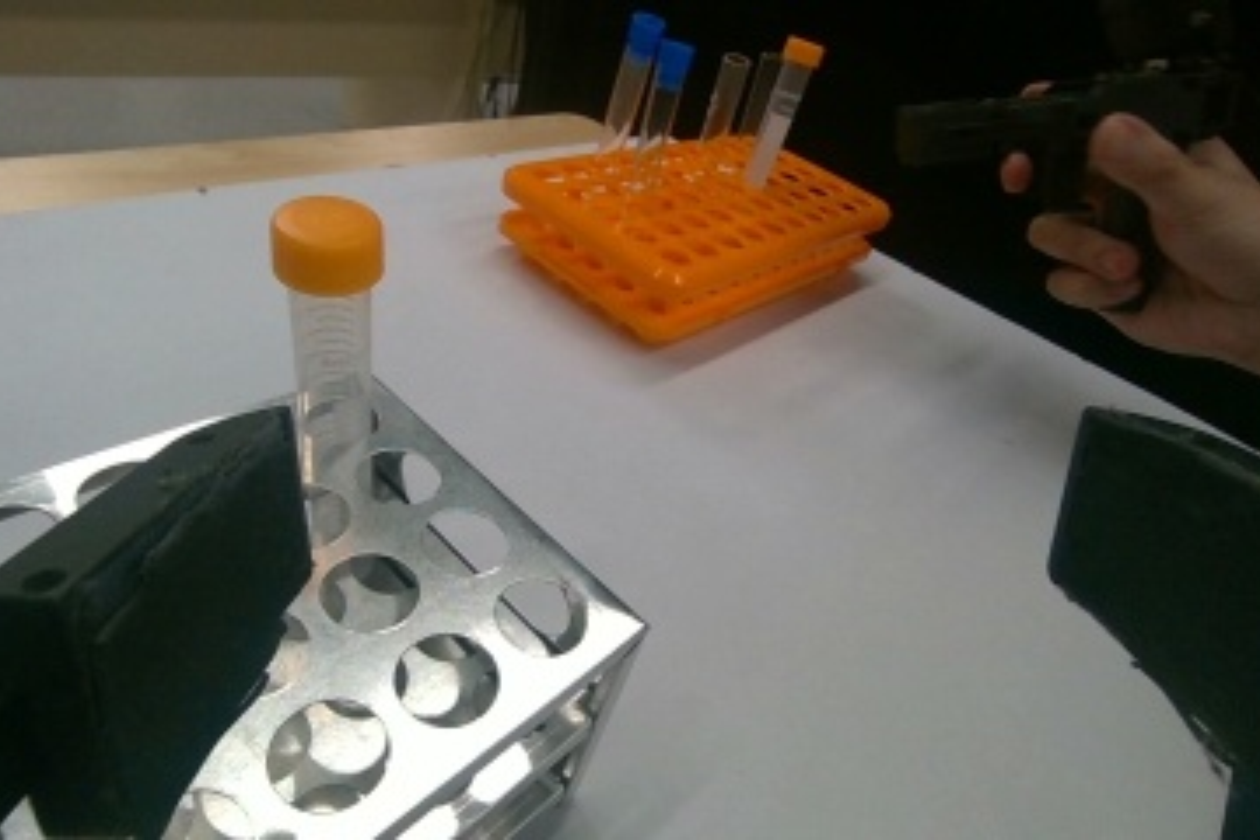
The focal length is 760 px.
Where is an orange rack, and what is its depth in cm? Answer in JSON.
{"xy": [677, 246], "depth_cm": 37.0}
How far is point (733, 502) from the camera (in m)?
0.31
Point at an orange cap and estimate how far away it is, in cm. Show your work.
Location: (323, 229)
Edge pixels: (274, 246), (383, 246)
Size in the image = 383 − 274 = 109 px
Real size ≈ 2.0 cm
Depth = focal length × real size ÷ size in the image = 760 × 2.0 ÷ 109 = 13.9 cm
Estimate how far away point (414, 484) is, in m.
0.27
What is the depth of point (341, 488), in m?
0.17
